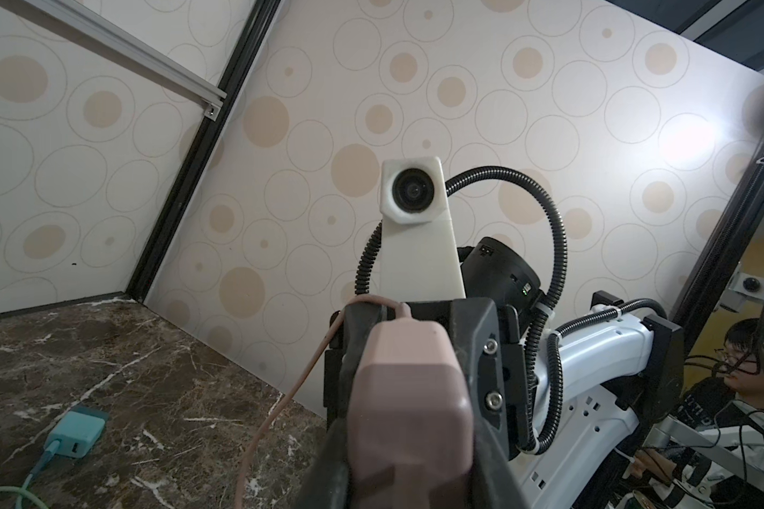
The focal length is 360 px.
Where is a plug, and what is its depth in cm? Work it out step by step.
Location: (76, 430)
Endpoints: (60, 420), (93, 443)
Size in the image = √((93 − 60)² + (443 − 420)²) = 40 px
Real size ≈ 4.4 cm
Distance from the camera = focal length × real size / size in the image = 360 × 4.4 / 40 = 39.6 cm
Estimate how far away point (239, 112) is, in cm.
78.5
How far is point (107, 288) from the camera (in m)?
0.736
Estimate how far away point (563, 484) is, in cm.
40.2
